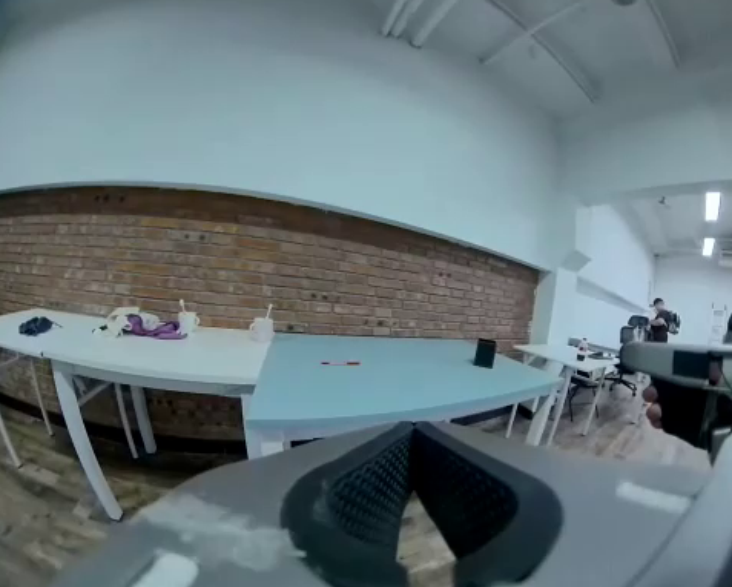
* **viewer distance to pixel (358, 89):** 106 centimeters.
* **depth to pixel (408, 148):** 118 centimeters.
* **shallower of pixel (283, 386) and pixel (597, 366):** Pixel (283, 386).
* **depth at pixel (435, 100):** 119 centimeters.
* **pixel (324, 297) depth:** 124 centimeters.
